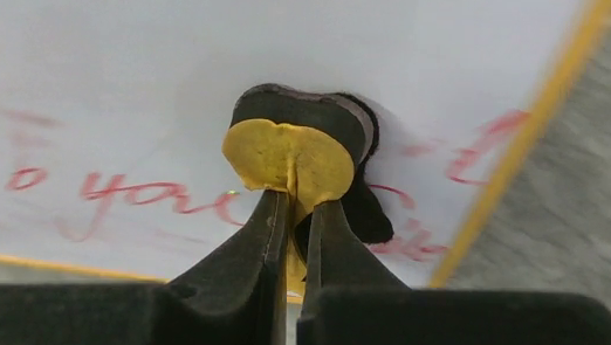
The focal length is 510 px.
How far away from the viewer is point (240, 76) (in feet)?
0.466

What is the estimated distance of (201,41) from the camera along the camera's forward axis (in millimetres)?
137

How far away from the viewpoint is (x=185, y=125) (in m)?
0.157

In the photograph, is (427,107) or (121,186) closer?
(427,107)

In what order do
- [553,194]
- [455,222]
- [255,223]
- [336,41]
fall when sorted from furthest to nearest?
[553,194]
[455,222]
[336,41]
[255,223]

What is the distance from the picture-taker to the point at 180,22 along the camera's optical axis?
0.134 m

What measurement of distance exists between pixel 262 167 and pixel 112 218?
0.300ft

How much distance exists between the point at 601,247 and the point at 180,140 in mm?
187

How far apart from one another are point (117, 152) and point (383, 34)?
0.315 ft

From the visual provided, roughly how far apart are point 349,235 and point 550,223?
6.24 inches

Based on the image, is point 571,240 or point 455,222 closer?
point 455,222

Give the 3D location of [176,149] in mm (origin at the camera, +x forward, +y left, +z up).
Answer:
(165, 42, 8)

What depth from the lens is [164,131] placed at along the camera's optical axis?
0.525 feet

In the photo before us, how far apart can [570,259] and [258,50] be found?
17.5 cm

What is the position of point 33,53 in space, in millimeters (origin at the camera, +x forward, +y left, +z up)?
(147, 79, 35)

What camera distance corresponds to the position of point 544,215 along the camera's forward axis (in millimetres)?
225

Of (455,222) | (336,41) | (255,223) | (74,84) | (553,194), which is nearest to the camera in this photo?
(255,223)

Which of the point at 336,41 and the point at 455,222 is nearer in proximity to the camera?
the point at 336,41

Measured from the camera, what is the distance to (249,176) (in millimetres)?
132

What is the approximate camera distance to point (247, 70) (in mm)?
140

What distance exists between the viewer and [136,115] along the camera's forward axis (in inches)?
6.18

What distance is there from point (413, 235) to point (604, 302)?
11.4cm

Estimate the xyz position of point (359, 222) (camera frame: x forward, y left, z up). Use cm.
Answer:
(15.4, -1.6, -1.5)
